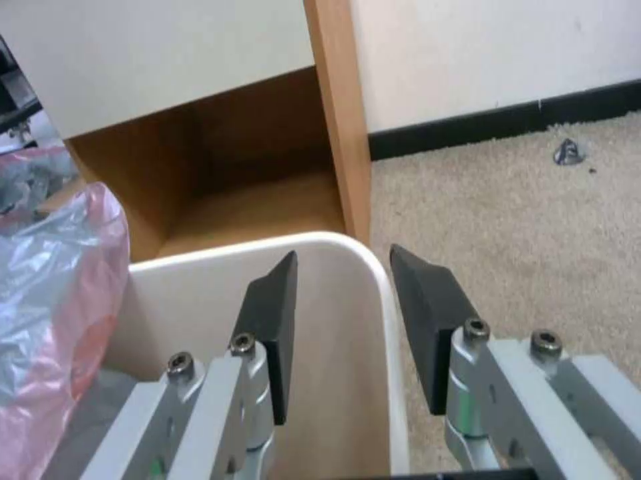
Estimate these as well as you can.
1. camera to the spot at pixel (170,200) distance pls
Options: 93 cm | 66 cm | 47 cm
66 cm
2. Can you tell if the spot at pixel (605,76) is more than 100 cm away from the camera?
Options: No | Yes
No
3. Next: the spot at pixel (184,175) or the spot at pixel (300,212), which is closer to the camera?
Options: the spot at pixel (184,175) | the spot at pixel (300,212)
the spot at pixel (300,212)
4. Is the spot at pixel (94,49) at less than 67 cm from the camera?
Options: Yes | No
Yes
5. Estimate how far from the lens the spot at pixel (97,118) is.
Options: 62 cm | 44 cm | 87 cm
44 cm
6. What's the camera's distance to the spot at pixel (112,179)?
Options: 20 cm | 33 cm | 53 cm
53 cm
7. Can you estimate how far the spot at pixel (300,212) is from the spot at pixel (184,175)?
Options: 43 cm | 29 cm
29 cm
